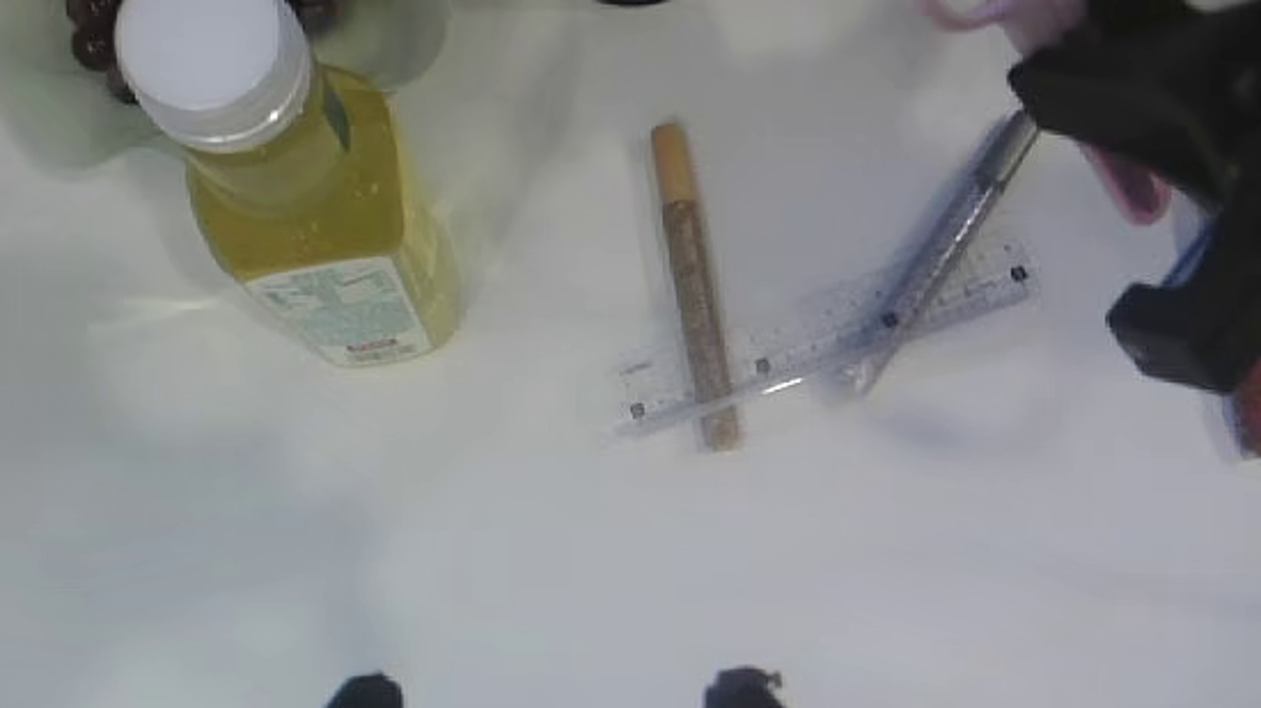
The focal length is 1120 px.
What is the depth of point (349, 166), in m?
0.300
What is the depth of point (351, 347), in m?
0.404
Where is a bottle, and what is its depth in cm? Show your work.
Pixel: (310, 211)
Edges: (193, 208), (388, 110)
Size in the image = √((388 − 193)² + (208 − 110)²) = 218 px
Real size ≈ 6.0 cm
Distance from the camera = focal length × real size / size in the image = 1120 × 6.0 / 218 = 30.8 cm
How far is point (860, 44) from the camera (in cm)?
44.8
